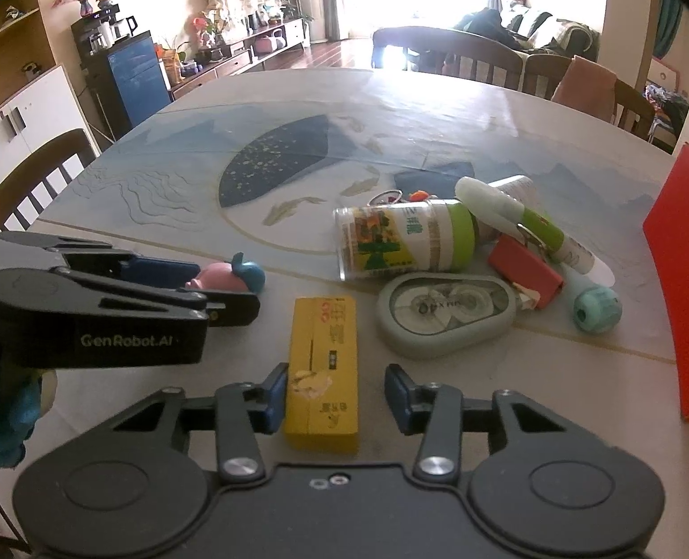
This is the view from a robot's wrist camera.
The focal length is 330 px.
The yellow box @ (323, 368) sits 128 millimeters from the camera.
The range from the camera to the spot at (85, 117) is 1531 millimeters.
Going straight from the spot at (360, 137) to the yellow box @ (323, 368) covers 275 millimeters.
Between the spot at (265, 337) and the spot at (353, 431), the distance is 95 millimeters.
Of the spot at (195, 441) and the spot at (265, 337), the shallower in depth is the spot at (195, 441).
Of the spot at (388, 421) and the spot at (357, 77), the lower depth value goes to the spot at (388, 421).
